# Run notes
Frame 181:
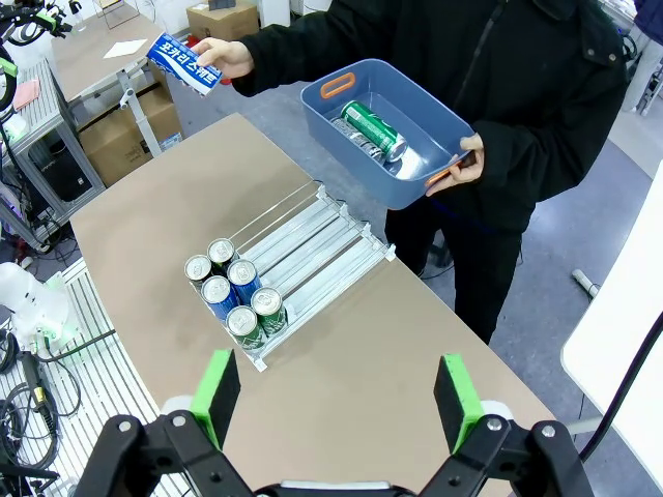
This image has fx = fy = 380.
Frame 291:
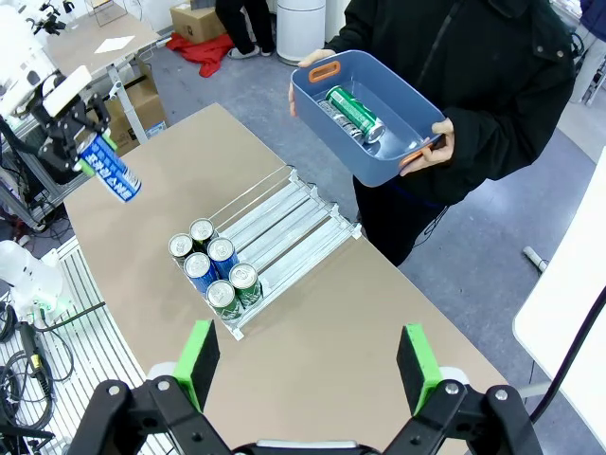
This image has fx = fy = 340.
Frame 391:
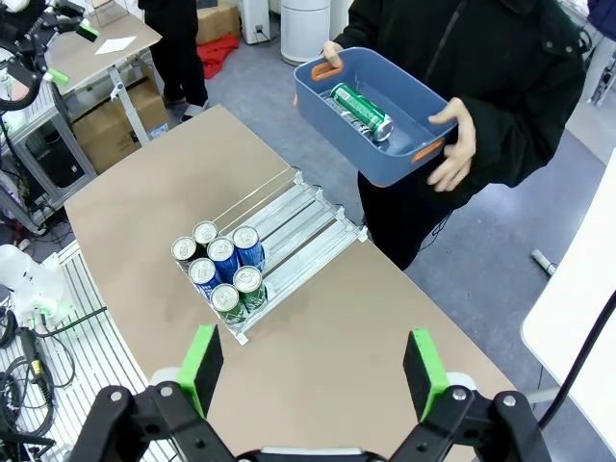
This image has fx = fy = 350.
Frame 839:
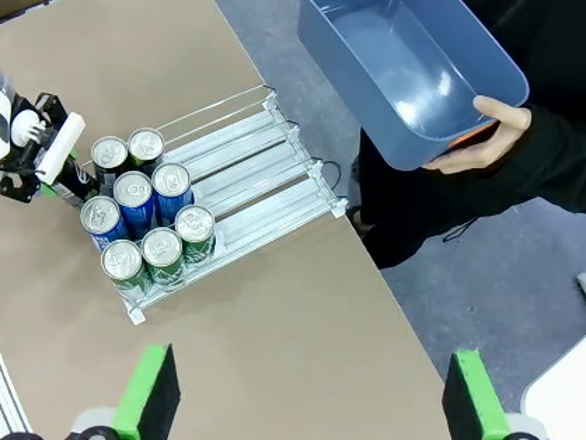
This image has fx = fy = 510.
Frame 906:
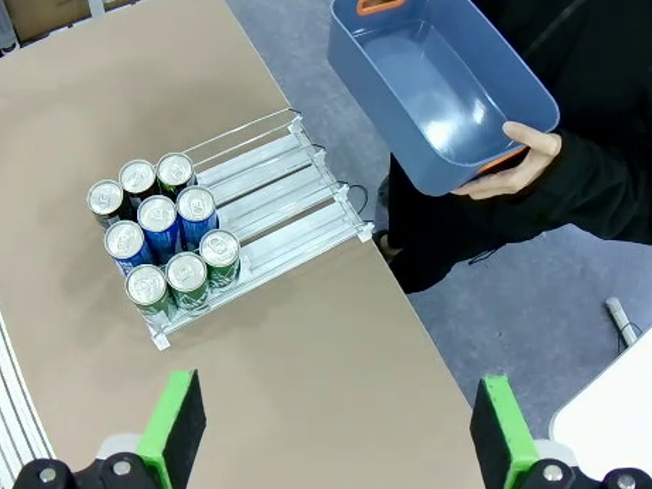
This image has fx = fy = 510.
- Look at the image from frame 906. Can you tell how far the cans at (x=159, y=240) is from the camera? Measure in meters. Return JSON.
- {"answer_m": 0.65}
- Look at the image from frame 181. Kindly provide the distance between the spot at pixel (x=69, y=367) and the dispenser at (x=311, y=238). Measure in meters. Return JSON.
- {"answer_m": 0.74}
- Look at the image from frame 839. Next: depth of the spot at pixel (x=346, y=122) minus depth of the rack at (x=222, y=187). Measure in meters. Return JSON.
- {"answer_m": 1.16}
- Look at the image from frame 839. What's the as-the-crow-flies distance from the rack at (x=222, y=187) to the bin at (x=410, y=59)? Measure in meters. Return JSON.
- {"answer_m": 0.36}
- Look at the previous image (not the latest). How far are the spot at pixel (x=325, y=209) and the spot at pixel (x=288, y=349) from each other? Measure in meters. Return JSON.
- {"answer_m": 0.24}
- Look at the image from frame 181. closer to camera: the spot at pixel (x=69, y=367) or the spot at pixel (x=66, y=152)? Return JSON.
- {"answer": "spot at pixel (x=69, y=367)"}
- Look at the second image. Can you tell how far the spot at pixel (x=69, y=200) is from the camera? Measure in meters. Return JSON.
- {"answer_m": 0.87}
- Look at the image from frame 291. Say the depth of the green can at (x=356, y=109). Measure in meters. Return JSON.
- {"answer_m": 0.62}
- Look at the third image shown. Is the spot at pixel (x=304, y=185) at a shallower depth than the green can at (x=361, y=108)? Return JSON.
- {"answer": false}
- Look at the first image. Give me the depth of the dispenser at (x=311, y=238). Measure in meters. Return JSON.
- {"answer_m": 0.83}
